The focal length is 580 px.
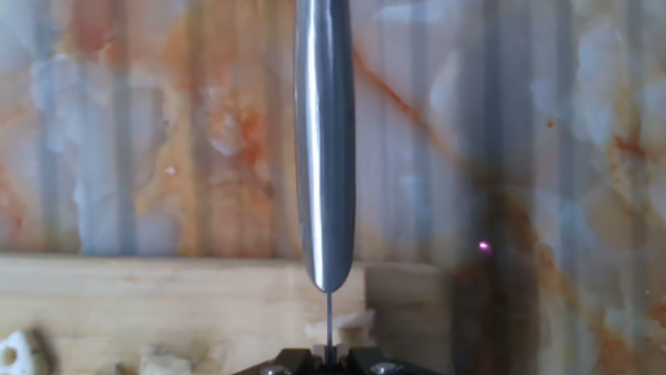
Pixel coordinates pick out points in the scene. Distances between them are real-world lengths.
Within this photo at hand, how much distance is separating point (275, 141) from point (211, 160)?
36mm

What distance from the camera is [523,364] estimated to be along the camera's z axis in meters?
0.32

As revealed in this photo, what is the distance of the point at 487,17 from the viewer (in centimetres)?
31.9

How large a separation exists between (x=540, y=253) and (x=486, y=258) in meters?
0.03

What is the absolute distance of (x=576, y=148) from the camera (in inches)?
12.66

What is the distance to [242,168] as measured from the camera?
1.037ft

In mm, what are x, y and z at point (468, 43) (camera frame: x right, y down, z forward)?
(74, -79, 319)

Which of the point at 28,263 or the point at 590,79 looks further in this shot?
the point at 590,79

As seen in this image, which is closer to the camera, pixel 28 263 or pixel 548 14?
pixel 28 263

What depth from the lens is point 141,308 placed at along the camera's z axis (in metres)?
0.30

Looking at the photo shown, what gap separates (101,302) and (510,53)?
0.832 ft

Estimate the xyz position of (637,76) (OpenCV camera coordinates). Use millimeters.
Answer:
(168, -61, 322)

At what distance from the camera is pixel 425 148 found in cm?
31.9

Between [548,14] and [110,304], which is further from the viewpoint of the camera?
[548,14]

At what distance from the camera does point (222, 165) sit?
31.6 cm

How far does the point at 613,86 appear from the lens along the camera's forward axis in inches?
12.67

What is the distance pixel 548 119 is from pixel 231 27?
0.18 m

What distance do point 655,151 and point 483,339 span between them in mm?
141

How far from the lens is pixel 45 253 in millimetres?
313

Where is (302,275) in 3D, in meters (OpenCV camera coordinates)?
(-0.016, 0.046, 0.302)
